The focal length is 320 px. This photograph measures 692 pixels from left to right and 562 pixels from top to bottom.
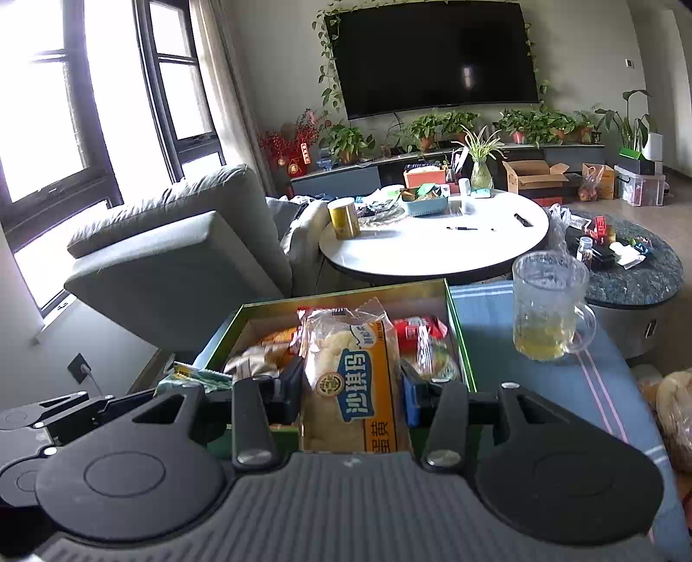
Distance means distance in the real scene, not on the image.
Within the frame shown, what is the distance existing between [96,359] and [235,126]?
180.1cm

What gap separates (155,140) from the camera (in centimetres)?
150.4

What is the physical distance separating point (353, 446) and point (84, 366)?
124.1 cm

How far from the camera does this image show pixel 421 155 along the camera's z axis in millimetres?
2149

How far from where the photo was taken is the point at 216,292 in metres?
0.643

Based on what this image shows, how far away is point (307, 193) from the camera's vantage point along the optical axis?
238.6 cm

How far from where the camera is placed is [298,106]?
2.219 meters

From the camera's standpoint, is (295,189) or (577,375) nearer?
(577,375)

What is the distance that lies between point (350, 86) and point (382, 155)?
60.4cm

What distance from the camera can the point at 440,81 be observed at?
2001 millimetres

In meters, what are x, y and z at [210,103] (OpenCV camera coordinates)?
(-0.996, -1.328, 1.881)

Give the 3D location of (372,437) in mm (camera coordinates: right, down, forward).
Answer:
(8, 53, 105)

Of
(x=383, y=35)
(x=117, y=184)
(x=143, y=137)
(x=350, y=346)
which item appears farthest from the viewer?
(x=383, y=35)

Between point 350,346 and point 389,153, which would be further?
point 389,153

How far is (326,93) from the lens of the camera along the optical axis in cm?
213.7

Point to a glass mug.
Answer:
(547,311)

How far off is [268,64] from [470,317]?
2.572 metres

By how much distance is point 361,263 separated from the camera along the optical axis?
0.842 metres
